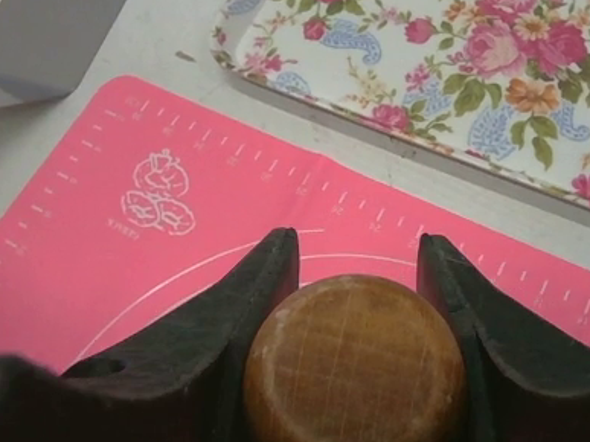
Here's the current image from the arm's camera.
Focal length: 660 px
Guess how far the surface at (413, 331) is from the lens. In mm, please.
Answer:
It's roughly 83 mm from the lens.
Which of these two is further from the camera: the surface at (374, 325), the surface at (409, 8)?
Answer:
That would be the surface at (409, 8).
Say whether the surface at (240, 422) sits closer to the lens than the surface at (410, 115) does.
Answer:
yes
What distance separates the surface at (410, 115) from the surface at (240, 422) (mm)?
Answer:
I get 239 mm.
